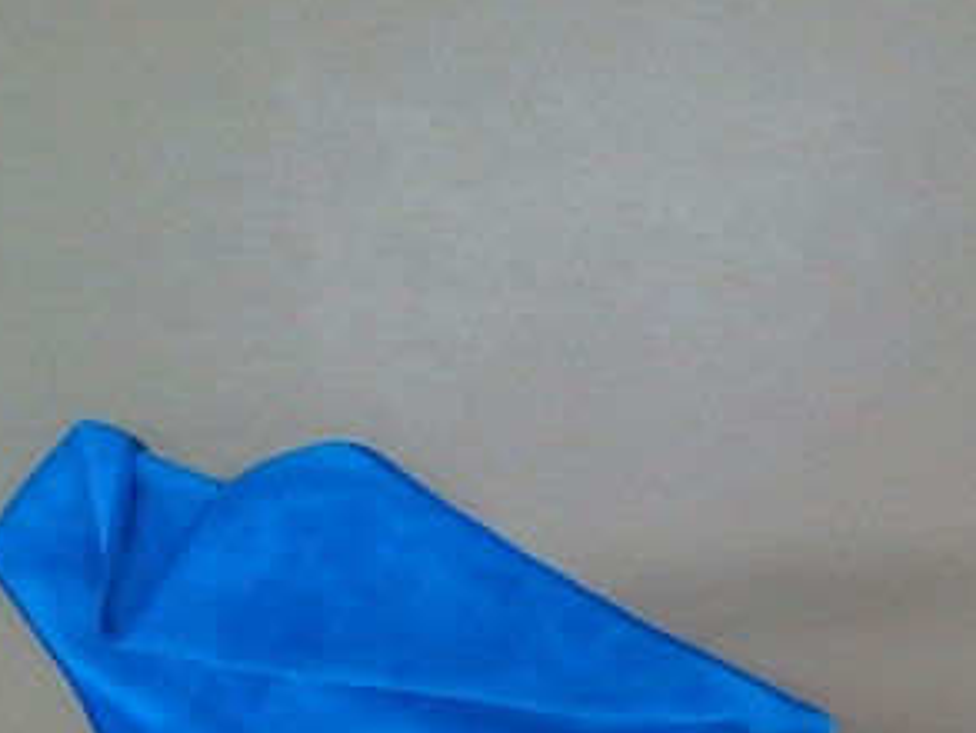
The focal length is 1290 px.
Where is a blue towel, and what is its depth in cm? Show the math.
Position in the image: (304, 651)
Edge pixels: (18, 606), (770, 687)
Apparent size = sqrt((770 - 18)^2 + (687 - 606)^2) = 756 px
Real size: about 32.4 cm
Distance = focal length * real size / apparent size = 1290 * 32.4 / 756 = 55.3 cm
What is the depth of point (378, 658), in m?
0.55
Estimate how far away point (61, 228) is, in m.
0.54
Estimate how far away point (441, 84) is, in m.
0.53
